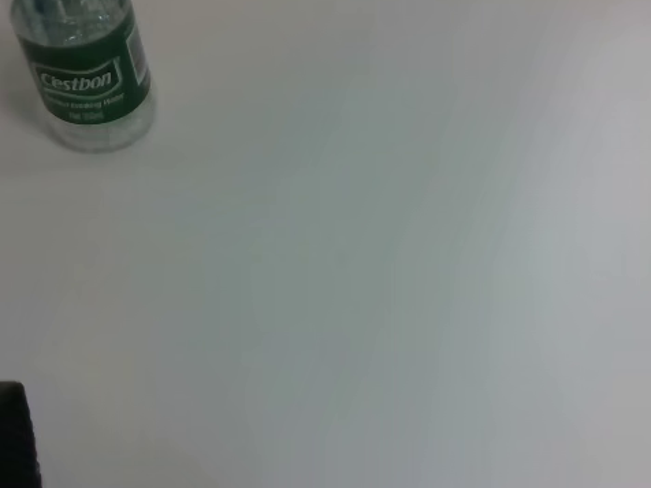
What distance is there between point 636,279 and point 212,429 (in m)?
0.225

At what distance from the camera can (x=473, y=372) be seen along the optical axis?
1.251ft

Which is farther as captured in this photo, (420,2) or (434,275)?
(420,2)

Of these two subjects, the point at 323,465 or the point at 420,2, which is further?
the point at 420,2

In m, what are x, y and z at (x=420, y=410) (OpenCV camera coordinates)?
(0.042, 0.074, 0.367)

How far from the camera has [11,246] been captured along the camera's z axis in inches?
15.77

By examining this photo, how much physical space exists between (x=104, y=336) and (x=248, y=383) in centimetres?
6.8

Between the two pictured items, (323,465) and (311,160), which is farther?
(311,160)

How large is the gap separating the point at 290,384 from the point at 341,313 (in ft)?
0.147

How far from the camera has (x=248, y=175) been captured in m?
0.441

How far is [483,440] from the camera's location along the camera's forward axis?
0.361 m

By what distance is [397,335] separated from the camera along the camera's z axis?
38.9 centimetres

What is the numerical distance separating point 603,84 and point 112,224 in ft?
1.000

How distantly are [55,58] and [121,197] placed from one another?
74 millimetres

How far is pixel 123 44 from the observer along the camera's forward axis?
39.9cm

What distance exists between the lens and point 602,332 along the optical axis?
0.401m

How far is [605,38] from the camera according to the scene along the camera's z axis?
536 millimetres

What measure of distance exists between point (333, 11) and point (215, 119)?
12.2 centimetres

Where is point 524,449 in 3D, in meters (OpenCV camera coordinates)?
(0.086, 0.089, 0.361)

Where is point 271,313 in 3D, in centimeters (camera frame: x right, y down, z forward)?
(-2.5, 3.3, 39.1)

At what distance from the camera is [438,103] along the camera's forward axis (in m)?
0.487
